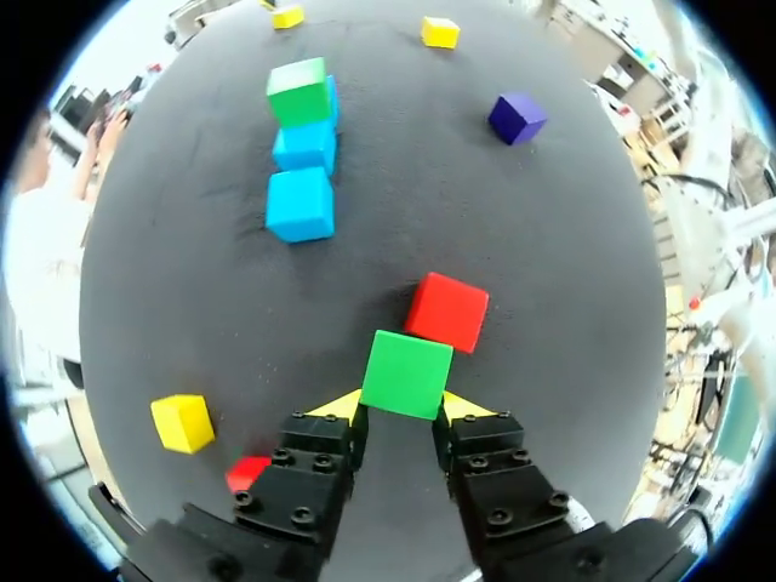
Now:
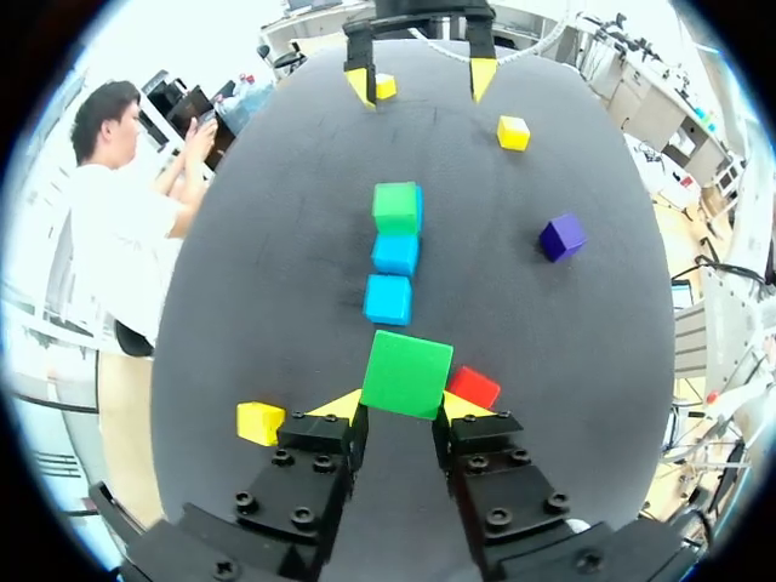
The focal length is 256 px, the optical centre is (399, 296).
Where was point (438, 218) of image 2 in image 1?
[358, 111]
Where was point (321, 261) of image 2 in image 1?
[219, 190]
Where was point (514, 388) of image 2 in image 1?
[498, 297]
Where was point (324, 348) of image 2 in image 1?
[234, 298]
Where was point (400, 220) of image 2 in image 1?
[305, 97]
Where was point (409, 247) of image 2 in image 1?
[321, 134]
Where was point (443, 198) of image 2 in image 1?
[362, 91]
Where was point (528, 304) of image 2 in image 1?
[490, 191]
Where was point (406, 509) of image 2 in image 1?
[400, 490]
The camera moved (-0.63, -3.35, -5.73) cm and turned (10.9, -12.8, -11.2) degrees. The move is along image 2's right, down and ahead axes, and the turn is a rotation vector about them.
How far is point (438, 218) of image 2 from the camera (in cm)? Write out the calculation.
Match in image 1: (358, 111)
Lens distortion: too large to triangulate
Estimated depth ≈ 23.5 cm
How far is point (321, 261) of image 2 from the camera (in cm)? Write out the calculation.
Match in image 1: (219, 190)
Lens distortion: too large to triangulate
Estimated depth ≈ 23.5 cm
